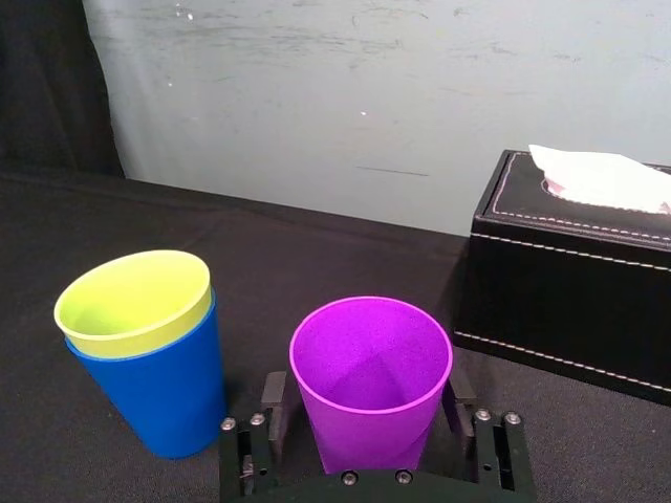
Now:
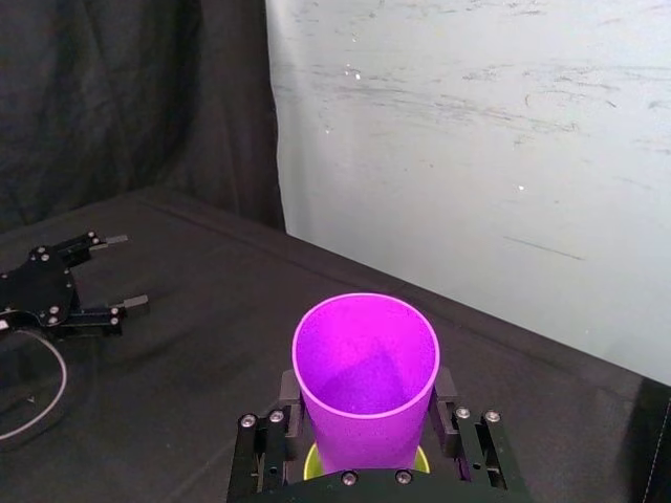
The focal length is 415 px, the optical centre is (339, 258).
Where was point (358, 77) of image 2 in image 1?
[190, 16]
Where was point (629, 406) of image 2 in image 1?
[454, 259]
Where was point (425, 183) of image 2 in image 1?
[276, 125]
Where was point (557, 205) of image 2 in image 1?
[397, 125]
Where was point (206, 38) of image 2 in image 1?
out of view
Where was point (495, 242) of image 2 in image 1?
[350, 174]
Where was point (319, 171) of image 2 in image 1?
[169, 130]
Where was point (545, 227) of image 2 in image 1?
[391, 149]
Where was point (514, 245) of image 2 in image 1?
[367, 173]
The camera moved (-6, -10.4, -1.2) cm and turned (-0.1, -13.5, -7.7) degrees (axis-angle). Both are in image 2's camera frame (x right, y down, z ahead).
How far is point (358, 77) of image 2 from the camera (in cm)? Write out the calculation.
Same point in image 1: (190, 16)
Lens distortion: small
Corrected for the turn = (190, 16) rotated by (0.1, 13.5, 7.7) degrees = (325, 15)
Shift in y = 15 − 77 = -62 px
Pixels from centre = 15 − 258 = -243 px
Depth = (focal length × move down − pixels from centre × move ahead) ÷ shift = (415 × (-10.4) − (-243) × (-1.2)) ÷ (-62) = (-4316 − 291.6) ÷ (-62) = -4607.6 ÷ (-62) = 74.3 cm
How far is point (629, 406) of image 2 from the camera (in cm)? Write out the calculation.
Same point in image 1: (454, 259)
Lens distortion: small
Corrected for the turn = (454, 259) rotated by (0.1, 13.5, 7.7) degrees = (567, 282)
Shift in y = 282 − 406 = -124 px
Pixels from centre = 282 − 258 = 24 px
Depth = (focal length × move down − pixels from centre × move ahead) ÷ shift = (415 × (-10.4) − 24 × (-1.2)) ÷ (-124) = (-4316 − (-28.8)) ÷ (-124) = -4287.2 ÷ (-124) = 34.6 cm
